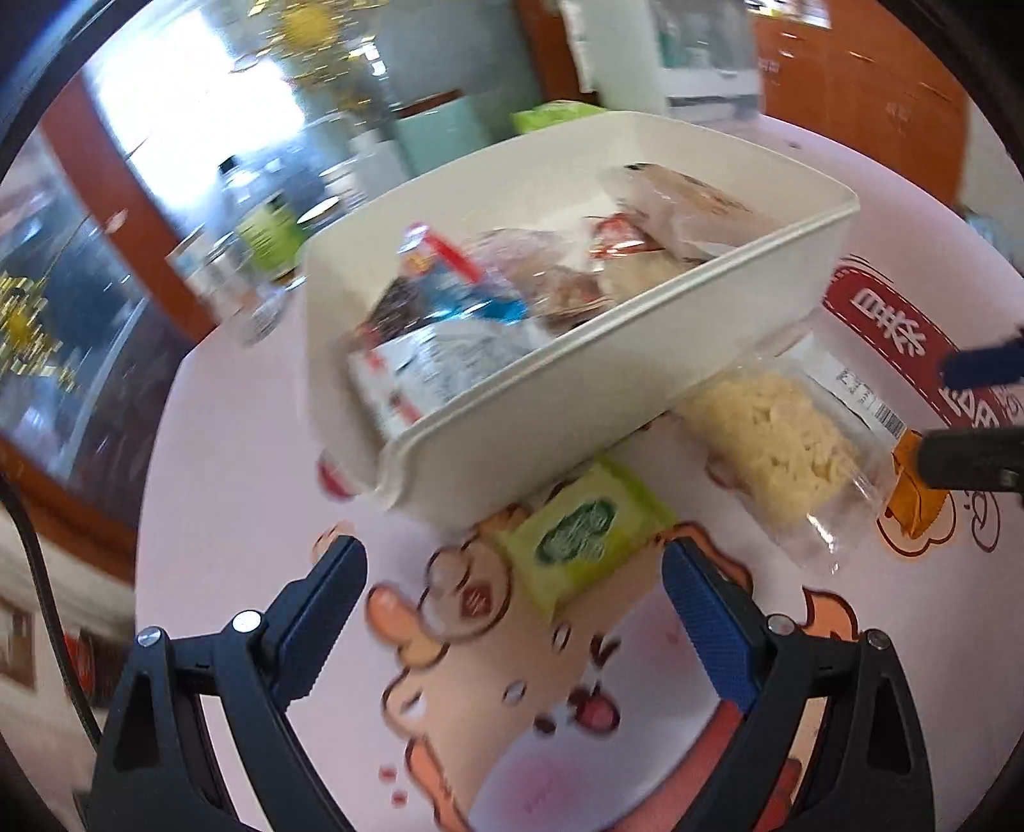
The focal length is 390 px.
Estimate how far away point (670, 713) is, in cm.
11.9
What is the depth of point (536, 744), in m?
0.127
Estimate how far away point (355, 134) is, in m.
0.400
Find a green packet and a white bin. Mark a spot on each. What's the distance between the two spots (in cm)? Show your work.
Green packet: at (606, 515), depth ≈ 15.8 cm
White bin: at (577, 394), depth ≈ 14.2 cm
Offset in the image plane ≈ 5.1 cm
Depth offset = 15.8 − 14.2 = 1.6 cm
Distance = √(offset in the image plane² + depth offset²) = √(5.1² + 1.6²) = 5.3 cm
